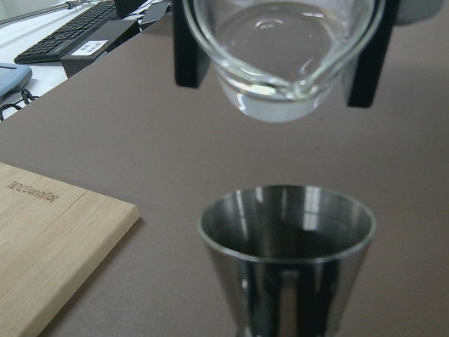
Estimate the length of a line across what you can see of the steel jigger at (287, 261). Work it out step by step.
True size ≈ 3.9 cm
Edges: (212, 261), (363, 261)
Apparent size = 363 - 212 = 151 px
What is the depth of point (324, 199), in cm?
11.3
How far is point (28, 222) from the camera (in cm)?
37.9
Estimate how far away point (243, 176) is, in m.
0.432
